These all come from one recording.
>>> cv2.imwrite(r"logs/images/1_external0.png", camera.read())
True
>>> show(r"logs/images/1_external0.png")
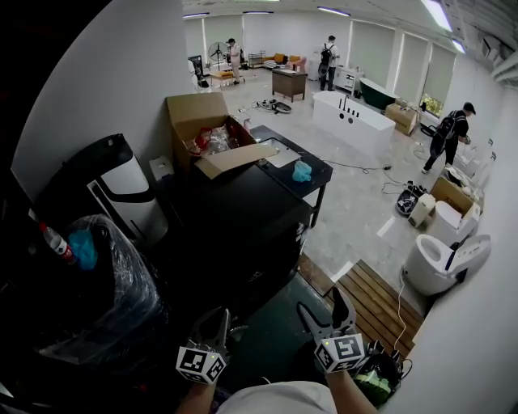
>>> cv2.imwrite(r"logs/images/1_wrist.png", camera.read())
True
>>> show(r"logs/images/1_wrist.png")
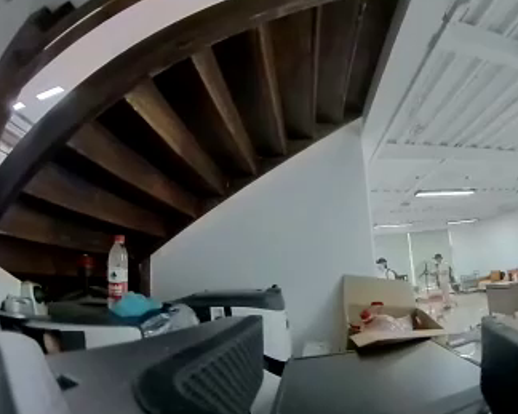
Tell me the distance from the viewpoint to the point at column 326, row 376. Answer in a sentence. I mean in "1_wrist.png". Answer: It's 0.656 m away.
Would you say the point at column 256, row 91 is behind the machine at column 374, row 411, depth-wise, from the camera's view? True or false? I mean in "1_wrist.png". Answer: true
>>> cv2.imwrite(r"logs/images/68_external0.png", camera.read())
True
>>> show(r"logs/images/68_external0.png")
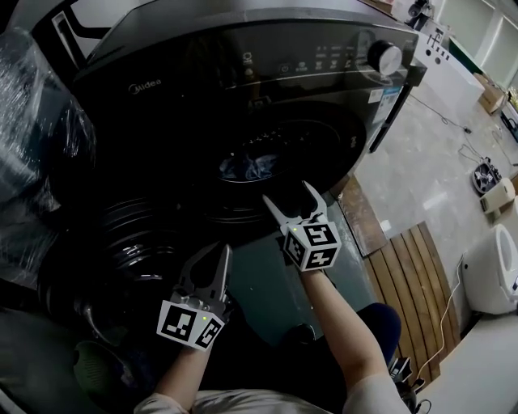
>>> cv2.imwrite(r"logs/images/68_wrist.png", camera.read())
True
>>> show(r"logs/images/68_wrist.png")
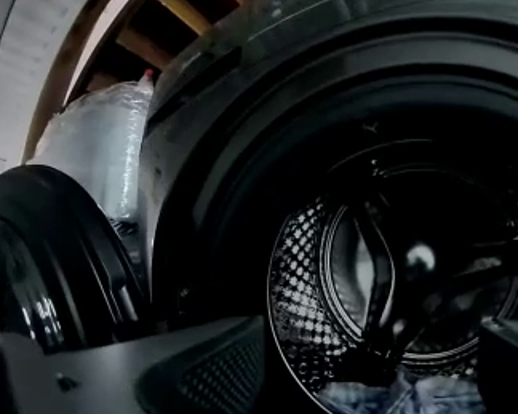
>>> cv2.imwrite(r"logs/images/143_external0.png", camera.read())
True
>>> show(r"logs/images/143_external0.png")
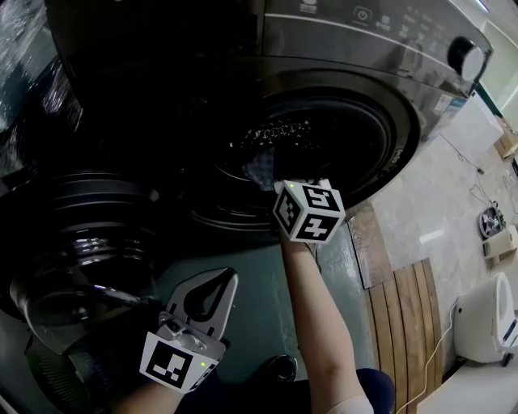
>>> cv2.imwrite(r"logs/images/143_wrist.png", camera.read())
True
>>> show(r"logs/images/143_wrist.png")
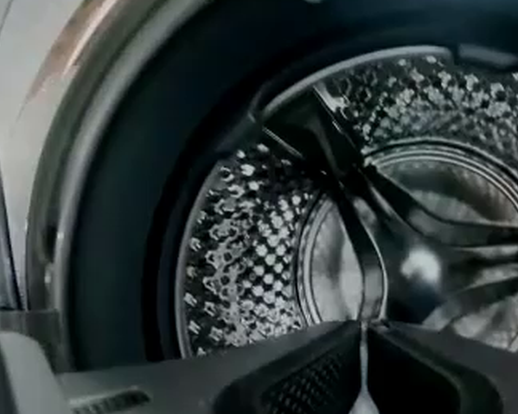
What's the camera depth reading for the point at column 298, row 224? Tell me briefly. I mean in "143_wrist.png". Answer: 0.512 m or so.
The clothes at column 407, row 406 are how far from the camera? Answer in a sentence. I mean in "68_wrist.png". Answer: The camera is 0.192 m from the clothes at column 407, row 406.
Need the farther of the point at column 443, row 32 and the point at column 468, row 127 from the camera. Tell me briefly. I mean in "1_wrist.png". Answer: Probably the point at column 468, row 127.
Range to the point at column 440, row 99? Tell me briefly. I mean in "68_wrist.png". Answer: 0.120 m, roughly.
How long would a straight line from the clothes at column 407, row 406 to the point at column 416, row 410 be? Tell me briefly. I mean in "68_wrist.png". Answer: 0.012 m
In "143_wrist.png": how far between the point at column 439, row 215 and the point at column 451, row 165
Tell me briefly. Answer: Best guess: 0.104 m.
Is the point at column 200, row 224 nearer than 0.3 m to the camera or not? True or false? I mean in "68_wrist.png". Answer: true
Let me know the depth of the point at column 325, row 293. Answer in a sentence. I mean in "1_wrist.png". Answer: I'd estimate 1.744 m.
